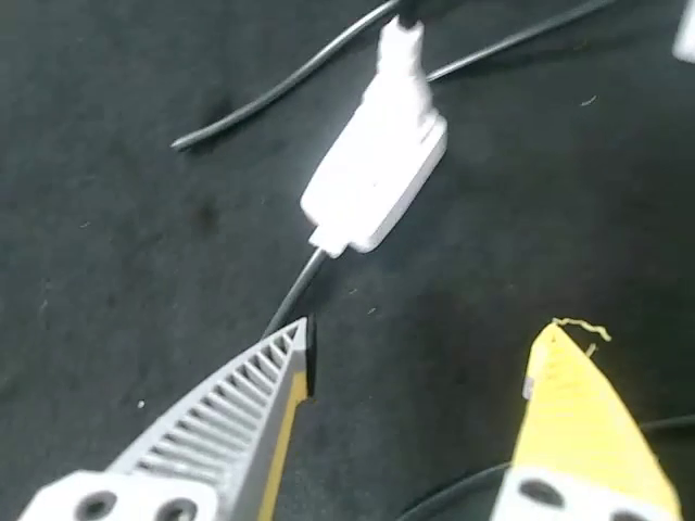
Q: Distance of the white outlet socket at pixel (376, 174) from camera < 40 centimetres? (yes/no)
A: yes
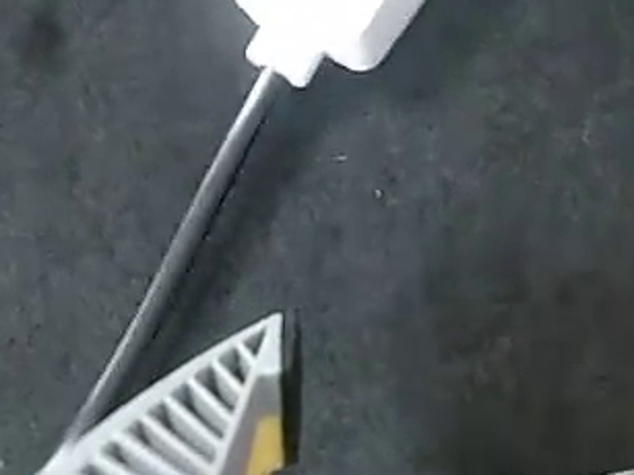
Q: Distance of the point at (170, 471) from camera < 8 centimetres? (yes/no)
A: no
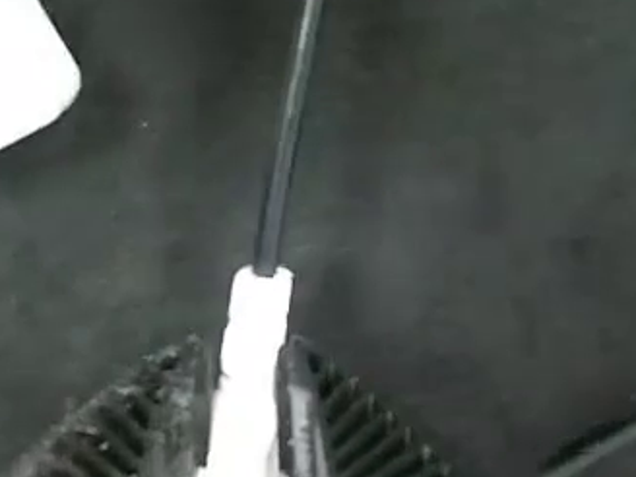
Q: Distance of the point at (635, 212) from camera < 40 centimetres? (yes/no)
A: yes
